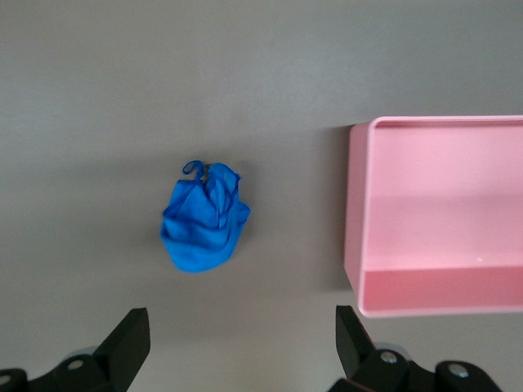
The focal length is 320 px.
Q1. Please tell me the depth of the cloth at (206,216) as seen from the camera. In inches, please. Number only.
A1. 15.3

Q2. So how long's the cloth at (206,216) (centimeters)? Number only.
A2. 14.5

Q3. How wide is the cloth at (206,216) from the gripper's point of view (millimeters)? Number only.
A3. 99

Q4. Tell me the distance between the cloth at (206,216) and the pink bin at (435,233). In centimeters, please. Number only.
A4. 33.2

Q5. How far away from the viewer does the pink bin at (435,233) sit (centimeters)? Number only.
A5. 46.2

